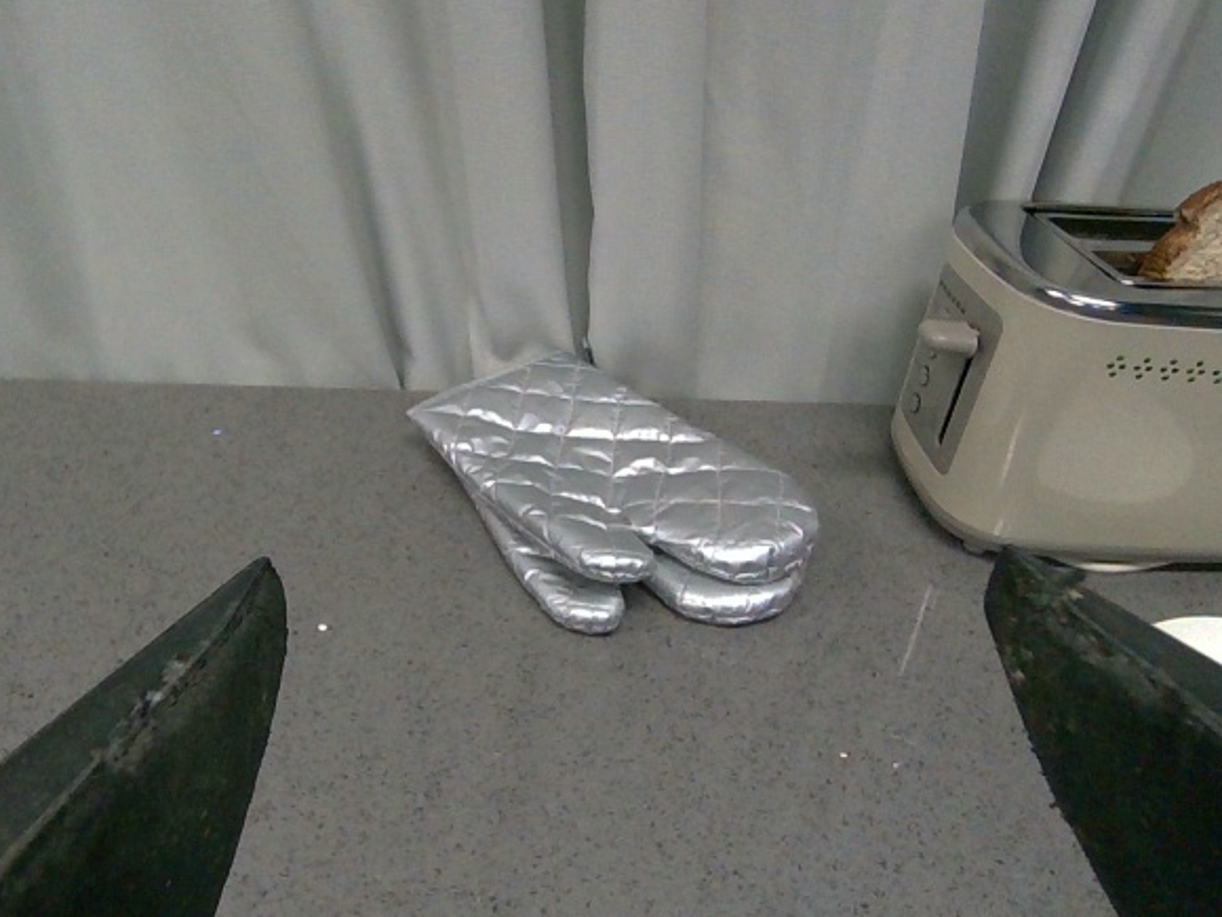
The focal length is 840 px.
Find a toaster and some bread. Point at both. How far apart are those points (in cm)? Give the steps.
Toaster: at (1056, 426), depth ≈ 46.4 cm
Bread: at (1187, 254), depth ≈ 45.9 cm
Difference in the image plane ≈ 11.8 cm
Depth difference = 46.4 − 45.9 = 0.5 cm
Distance = √(difference in the image plane² + depth difference²) = √(11.8² + 0.5²) = 11.8 cm
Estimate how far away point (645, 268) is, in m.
0.614
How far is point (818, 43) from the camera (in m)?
0.536
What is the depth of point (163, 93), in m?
0.565
